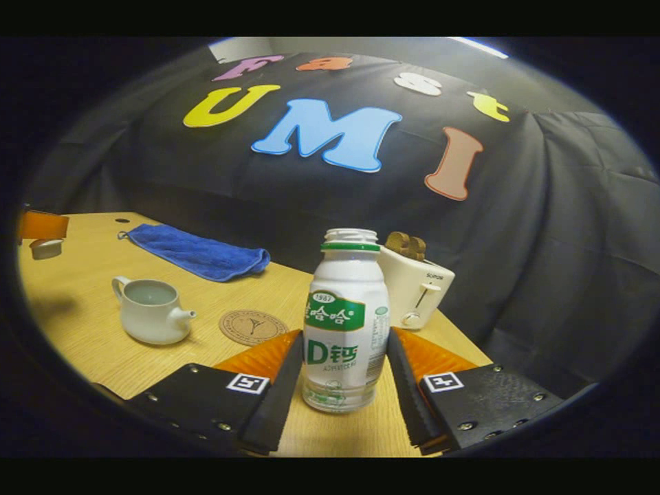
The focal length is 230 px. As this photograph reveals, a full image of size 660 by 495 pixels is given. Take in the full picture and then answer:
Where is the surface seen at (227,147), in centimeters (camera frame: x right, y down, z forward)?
(-31.5, -36.6, 59.0)

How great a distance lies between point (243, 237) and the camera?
633 mm

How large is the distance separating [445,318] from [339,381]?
511mm

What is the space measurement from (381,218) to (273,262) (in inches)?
13.12

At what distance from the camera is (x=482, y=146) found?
1.703 ft

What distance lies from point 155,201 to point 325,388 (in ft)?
2.971

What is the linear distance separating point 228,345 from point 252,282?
0.713 feet

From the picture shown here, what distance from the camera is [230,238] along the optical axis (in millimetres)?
638

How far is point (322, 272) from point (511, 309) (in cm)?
69.8

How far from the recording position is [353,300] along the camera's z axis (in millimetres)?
118

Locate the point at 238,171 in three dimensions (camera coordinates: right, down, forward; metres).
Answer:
(-0.269, -0.264, 0.599)

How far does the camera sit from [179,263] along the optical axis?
1.182ft

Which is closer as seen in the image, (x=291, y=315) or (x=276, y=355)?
(x=276, y=355)

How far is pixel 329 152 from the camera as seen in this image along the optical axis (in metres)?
0.569

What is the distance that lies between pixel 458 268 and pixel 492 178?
341mm

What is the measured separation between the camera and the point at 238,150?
58.9cm

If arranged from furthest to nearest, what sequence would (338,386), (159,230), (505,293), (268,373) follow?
(505,293) > (159,230) > (338,386) > (268,373)

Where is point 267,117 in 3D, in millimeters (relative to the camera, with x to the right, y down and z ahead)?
(-186, -458, 565)

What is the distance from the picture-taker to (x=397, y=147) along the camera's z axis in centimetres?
55.0

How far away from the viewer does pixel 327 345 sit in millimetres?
119

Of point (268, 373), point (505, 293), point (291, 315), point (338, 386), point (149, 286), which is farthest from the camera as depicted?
point (505, 293)

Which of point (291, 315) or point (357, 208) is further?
point (357, 208)

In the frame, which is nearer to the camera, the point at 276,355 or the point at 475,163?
the point at 276,355
